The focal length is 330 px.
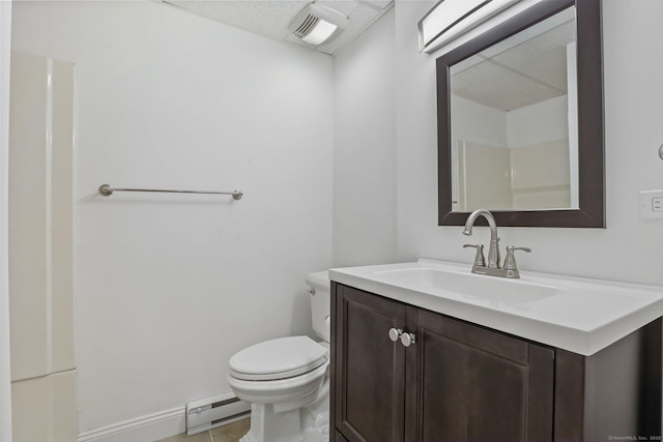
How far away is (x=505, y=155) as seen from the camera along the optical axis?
1.21 m

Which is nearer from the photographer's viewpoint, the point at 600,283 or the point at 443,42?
the point at 600,283

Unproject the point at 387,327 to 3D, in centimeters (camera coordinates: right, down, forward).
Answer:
(17, 31, 97)

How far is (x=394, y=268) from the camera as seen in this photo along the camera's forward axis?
1304mm

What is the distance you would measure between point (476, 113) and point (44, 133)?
1.67 m

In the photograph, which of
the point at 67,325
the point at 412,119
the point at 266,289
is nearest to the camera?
the point at 67,325

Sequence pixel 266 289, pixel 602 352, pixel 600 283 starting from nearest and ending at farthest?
pixel 602 352 < pixel 600 283 < pixel 266 289

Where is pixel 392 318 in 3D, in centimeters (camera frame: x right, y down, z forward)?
(18, 28, 96)

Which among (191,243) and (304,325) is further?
(304,325)

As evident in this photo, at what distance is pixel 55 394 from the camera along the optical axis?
4.17ft

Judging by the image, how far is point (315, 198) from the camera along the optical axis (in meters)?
2.17

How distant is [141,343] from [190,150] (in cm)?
101

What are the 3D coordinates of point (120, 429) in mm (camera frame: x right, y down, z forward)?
(-1006, 994, 1579)

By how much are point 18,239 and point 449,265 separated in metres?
1.62

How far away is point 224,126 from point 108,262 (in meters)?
0.91

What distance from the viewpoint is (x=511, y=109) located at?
1.20 m

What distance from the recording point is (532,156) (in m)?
1.13

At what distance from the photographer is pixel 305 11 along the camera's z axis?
1737 mm

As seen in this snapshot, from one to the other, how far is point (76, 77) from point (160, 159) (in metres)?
0.46

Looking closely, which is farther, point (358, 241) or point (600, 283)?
point (358, 241)

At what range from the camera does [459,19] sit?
1306 millimetres

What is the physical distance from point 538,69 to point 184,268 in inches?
69.9

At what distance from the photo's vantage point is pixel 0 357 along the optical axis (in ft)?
2.63
